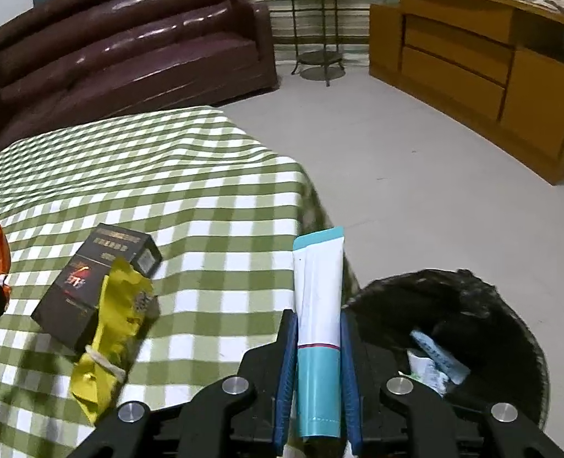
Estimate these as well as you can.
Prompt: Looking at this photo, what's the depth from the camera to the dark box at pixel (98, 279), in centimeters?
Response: 18.2 cm

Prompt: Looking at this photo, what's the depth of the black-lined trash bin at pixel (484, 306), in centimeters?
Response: 26.8 cm

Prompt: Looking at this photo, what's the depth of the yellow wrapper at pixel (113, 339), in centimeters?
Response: 15.8 cm

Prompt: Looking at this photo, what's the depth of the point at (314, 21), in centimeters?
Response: 183.8 cm

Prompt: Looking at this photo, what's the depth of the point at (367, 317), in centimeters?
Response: 31.1 cm

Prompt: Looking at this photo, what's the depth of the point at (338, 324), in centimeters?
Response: 11.2 cm

